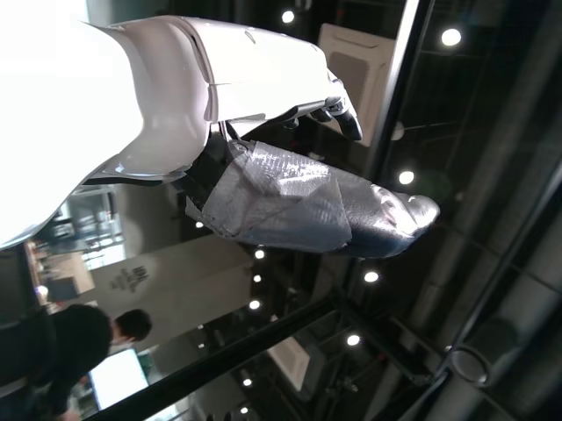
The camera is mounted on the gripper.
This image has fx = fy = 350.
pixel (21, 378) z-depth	175 cm.
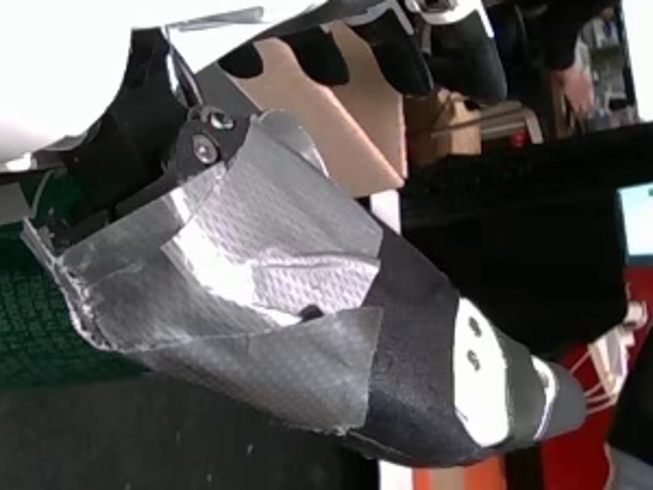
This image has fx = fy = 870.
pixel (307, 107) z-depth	31 cm.
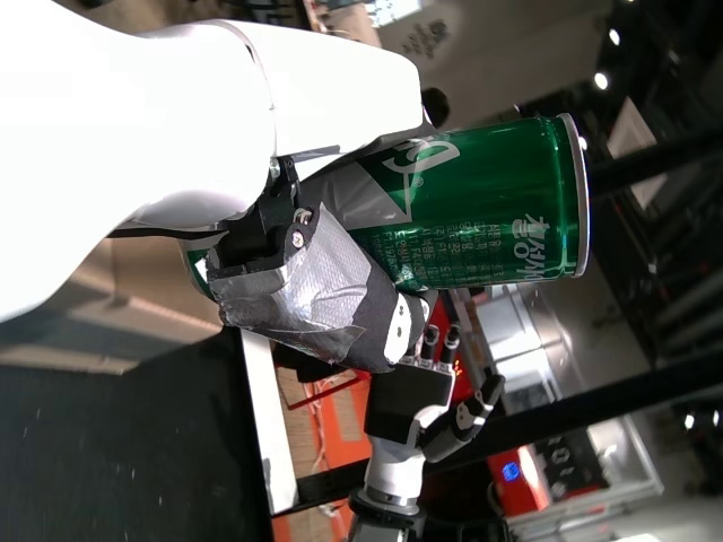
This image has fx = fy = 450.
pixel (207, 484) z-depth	43 cm.
